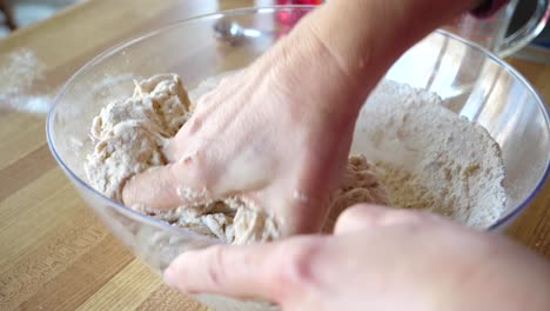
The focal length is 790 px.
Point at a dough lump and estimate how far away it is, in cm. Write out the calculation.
Location: (143, 150)
Opposite edges: (92, 128), (386, 204)
Span in the image = sqrt((386 - 92)^2 + (204 - 128)^2) = 304 px
Actual span ≈ 17.0 cm
Depth = focal length * actual span / span in the image = 790 * 17.0 / 304 = 44.2 cm
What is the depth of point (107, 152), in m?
0.440
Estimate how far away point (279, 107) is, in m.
0.404
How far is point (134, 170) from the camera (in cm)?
43.0
